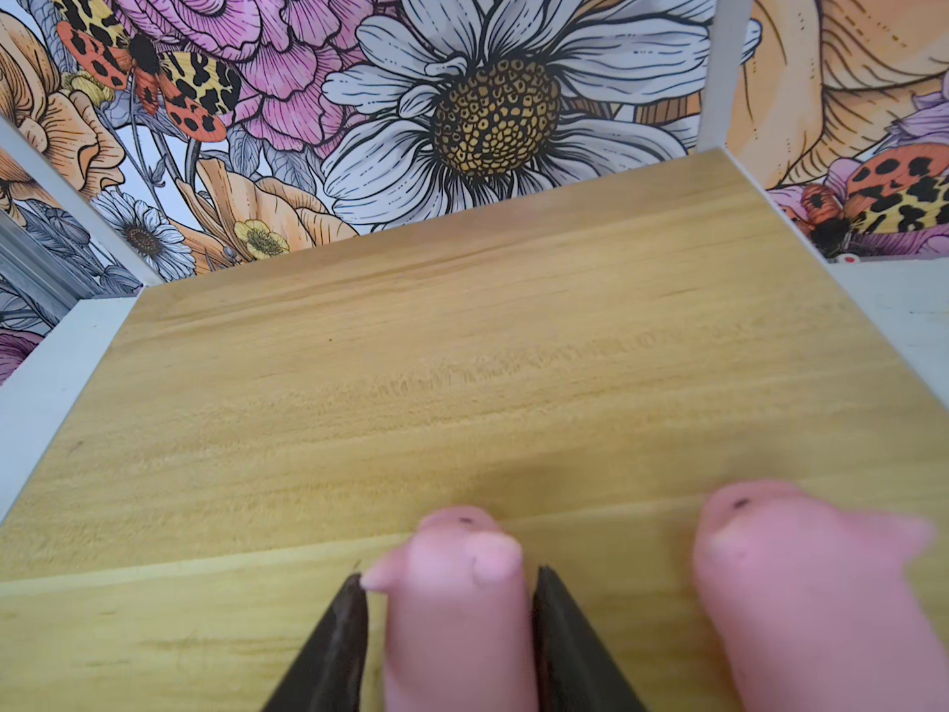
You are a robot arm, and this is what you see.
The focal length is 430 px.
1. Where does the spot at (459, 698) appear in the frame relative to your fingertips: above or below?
below
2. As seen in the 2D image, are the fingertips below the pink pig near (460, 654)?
no
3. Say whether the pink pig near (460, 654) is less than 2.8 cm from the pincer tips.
yes
